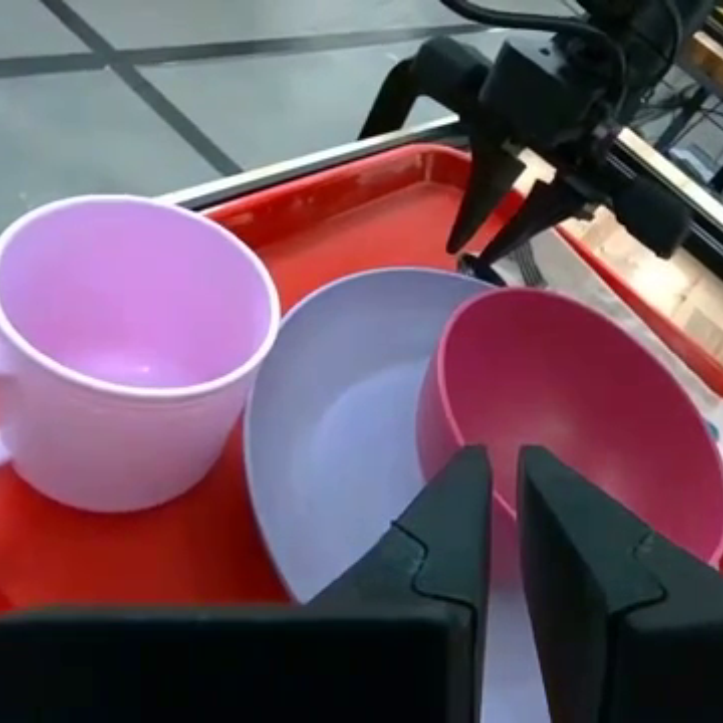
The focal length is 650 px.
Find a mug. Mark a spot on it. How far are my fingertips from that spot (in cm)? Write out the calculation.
Where the fingertips would meet: at (510, 482), depth: about 11.0 cm
Mug: at (131, 294), depth: about 25.4 cm
Ahead = object depth - fingertip depth = 25.4 - 11.0 = 14.4 cm
Right of the fingertips: about -13.5 cm
Down from the fingertips: about -4.8 cm
Distance = sqrt(ahead^2 + right^2 + down^2) = sqrt(14.4^2 + (-13.5)^2 + (-4.8)^2) = 20.3 cm
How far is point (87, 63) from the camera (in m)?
1.758
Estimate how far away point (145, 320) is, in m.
0.264
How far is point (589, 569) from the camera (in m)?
0.068
